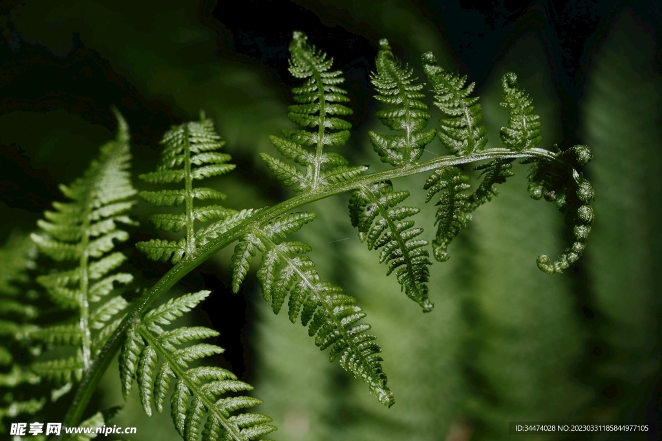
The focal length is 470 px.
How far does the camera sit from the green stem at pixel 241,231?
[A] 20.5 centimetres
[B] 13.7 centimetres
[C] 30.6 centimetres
B

